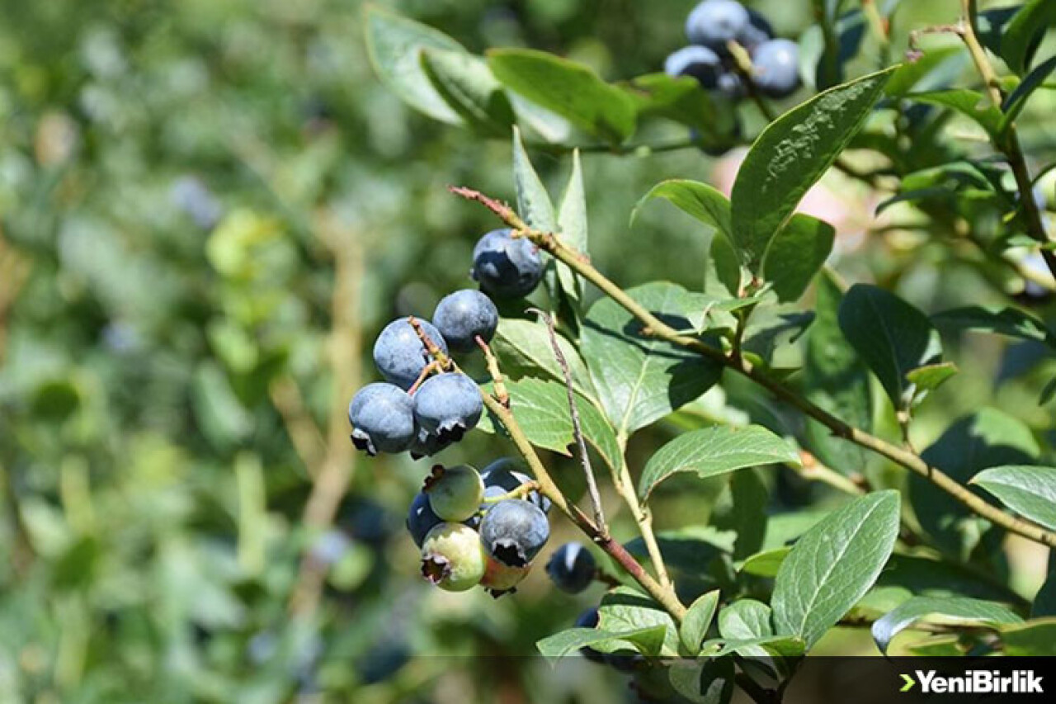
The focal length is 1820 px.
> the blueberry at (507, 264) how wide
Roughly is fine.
Roughly 15 mm.
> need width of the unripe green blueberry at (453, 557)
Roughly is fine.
Roughly 13 mm.
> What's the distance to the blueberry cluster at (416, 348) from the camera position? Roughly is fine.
Roughly 348 mm.
